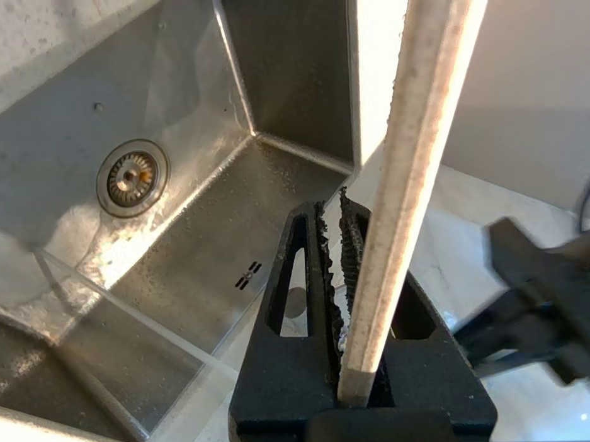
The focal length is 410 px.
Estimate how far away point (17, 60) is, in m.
0.387
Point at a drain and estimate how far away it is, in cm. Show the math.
Position in the image: (131, 177)
Edge pixels: (102, 207), (160, 150)
Size in pixels = √((160 - 102)² + (207 - 150)²) = 81 px
True size ≈ 11.3 cm
Depth = focal length × true size / size in pixels = 410 × 11.3 / 81 = 57.2 cm
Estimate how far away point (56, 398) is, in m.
0.423
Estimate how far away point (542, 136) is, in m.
0.643
